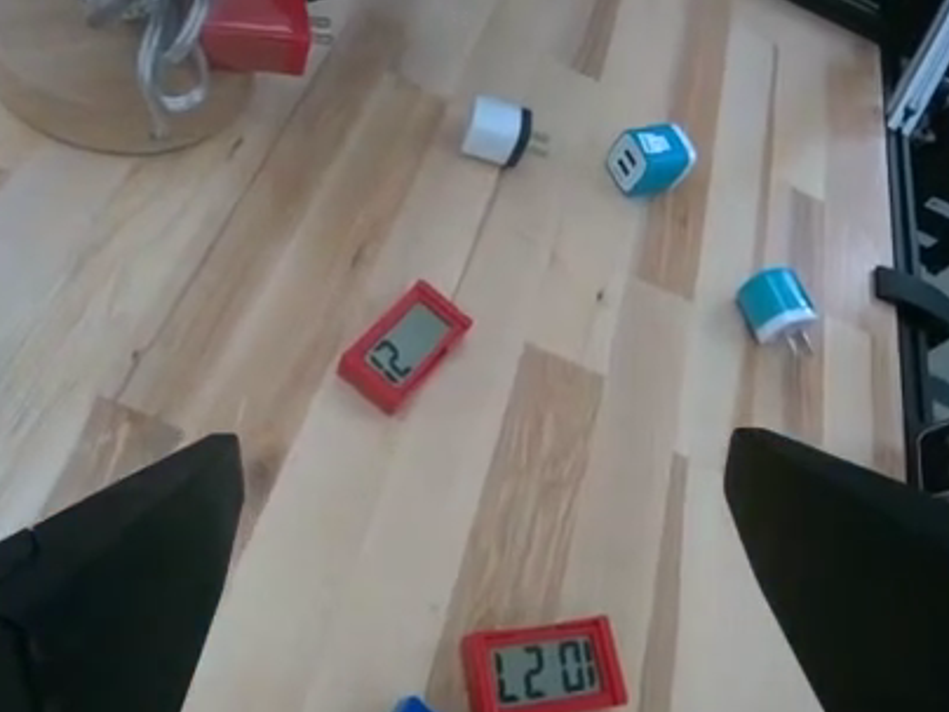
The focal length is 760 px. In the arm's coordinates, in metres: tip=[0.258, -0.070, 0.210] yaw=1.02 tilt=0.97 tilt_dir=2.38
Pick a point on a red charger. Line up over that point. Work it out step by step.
Red charger: at (257, 34)
Spot straight below the gripper: (288, 697)
Offset right in the picture ≈ -0.053 m
Offset up in the picture ≈ 0.288 m
Picture right, in the arm's axes = (cos(yaw), sin(yaw)) = (cos(1.02), sin(1.02)) = (0.523, 0.852)
Picture up, in the arm's axes = (-sin(yaw), cos(yaw)) = (-0.852, 0.523)
Move = offset right × picture right + offset up × picture up = -0.053 × (0.523, 0.852) + 0.288 × (-0.852, 0.523) = (-0.273, 0.105) m
Target = tip + move = (0.258, -0.070) + (-0.273, 0.105) = (-0.015, 0.035) m
Length of the move = √((-0.273)² + 0.105²) = 0.292 m
Lined up before the move (within 0.02 m)? 0.292 ≥ 0.02, so no
